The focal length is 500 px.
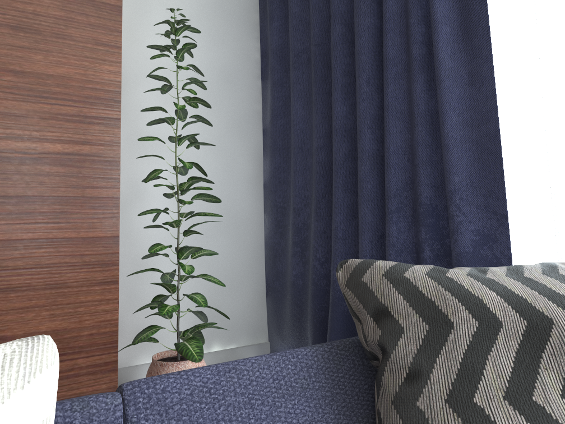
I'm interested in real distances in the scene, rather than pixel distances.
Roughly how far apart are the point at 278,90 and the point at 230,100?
31 cm

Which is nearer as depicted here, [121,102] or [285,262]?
[121,102]

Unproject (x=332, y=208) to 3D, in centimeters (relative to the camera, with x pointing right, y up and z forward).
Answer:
(25, 2, 247)

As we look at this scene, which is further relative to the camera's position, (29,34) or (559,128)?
(559,128)

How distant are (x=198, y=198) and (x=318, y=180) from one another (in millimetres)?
671

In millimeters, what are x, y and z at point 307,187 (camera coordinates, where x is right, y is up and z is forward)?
(138, 135, 2731)

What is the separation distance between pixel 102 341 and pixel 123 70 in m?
1.61

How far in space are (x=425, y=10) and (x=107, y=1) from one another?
130cm

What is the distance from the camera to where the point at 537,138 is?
5.75 feet

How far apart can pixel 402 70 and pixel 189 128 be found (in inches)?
50.5

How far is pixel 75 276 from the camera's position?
150 cm

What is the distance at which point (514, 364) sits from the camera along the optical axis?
0.76m

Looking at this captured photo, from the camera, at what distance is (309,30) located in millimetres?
2720

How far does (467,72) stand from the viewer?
74.1 inches

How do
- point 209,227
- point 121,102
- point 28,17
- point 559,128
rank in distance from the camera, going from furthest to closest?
point 209,227, point 121,102, point 559,128, point 28,17

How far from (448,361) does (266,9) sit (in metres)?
2.79

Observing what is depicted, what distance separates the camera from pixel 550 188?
164 cm

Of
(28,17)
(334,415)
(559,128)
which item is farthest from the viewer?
(559,128)

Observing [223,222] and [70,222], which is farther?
[223,222]

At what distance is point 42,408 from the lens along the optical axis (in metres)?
0.51

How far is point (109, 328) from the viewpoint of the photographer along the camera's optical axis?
1555mm

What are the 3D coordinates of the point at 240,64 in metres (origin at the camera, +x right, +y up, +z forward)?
(-0.26, 0.92, 3.03)

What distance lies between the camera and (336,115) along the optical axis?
244 centimetres
